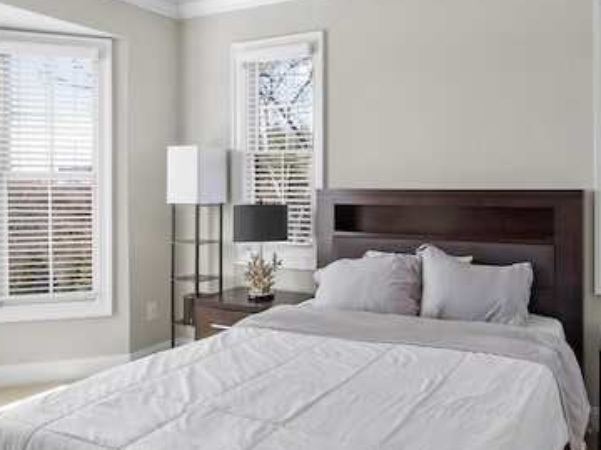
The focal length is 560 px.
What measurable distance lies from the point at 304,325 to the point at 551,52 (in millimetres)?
2126

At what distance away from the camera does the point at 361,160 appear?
12.7 feet

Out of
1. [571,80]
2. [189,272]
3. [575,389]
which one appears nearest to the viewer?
[575,389]

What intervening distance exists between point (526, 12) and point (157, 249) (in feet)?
10.8

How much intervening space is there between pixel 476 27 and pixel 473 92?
412 mm

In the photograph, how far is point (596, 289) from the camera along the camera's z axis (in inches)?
119

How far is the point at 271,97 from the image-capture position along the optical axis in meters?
4.31

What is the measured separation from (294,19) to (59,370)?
3.13 meters

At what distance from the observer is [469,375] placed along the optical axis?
2.14 m

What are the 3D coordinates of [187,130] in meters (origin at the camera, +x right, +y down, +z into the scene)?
(-0.92, -0.80, 4.78)

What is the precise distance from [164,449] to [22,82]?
348cm

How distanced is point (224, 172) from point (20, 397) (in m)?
2.05

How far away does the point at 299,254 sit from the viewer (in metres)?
4.20

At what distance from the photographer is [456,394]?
77.5 inches

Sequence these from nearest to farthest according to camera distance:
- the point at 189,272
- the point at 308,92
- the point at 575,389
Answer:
the point at 575,389
the point at 308,92
the point at 189,272

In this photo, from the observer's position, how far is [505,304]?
2.85 m

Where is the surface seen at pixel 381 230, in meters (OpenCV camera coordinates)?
(0.56, 0.04, 3.79)

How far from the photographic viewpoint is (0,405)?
402 cm

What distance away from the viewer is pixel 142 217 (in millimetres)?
4588

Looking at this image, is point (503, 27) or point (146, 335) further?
point (146, 335)

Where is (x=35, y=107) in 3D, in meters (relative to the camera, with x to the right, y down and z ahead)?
(-1.90, -0.87, 4.34)

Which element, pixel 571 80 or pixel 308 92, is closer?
pixel 571 80

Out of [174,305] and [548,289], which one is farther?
[174,305]
